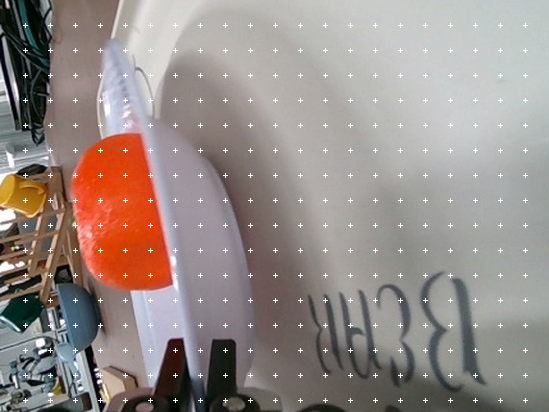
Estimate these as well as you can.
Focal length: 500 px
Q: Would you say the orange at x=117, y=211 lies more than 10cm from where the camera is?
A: Yes.
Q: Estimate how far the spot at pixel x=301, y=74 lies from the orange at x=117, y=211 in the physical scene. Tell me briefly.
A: Looks like 9.8cm.
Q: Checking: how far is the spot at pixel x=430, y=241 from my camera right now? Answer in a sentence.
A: I'd say 12.7cm.
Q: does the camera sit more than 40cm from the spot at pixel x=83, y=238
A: No.
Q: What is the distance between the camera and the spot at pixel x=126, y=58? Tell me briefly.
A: Estimated at 21.2cm.
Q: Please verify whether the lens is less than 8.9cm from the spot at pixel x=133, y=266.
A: No.
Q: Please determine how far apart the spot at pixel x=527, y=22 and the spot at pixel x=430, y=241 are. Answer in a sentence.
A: They're about 5.5cm apart.
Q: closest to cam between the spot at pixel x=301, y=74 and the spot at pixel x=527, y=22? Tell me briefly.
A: Going with the spot at pixel x=527, y=22.
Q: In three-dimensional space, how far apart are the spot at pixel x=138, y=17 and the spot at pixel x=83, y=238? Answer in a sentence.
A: It's about 14.2cm.
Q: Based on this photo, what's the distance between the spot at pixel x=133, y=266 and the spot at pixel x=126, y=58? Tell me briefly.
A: Looks like 9.1cm.
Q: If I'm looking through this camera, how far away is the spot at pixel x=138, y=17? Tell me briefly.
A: Maybe 28.0cm.
